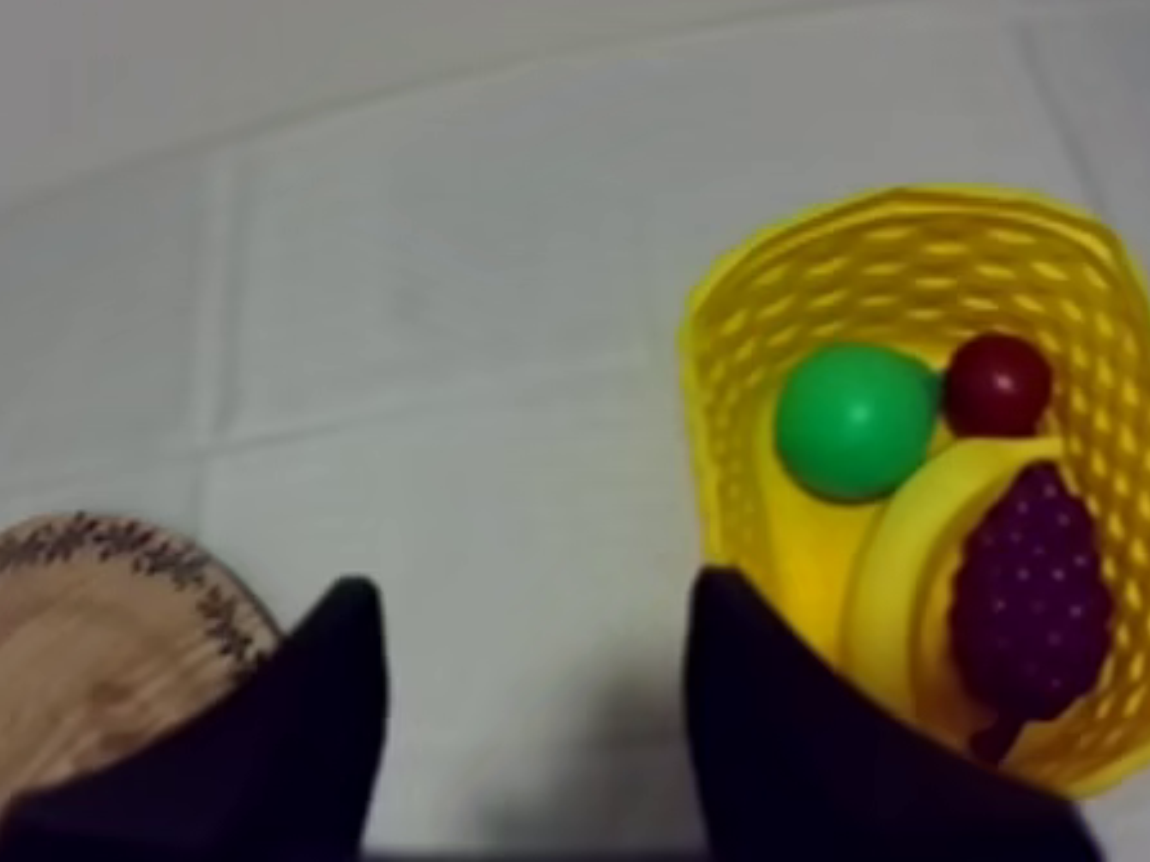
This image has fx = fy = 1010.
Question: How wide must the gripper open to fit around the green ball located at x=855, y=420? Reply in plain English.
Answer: Best guess: 0.060 m.

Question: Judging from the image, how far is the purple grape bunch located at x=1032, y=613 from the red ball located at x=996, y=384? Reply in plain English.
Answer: About 0.096 m, straight-line.

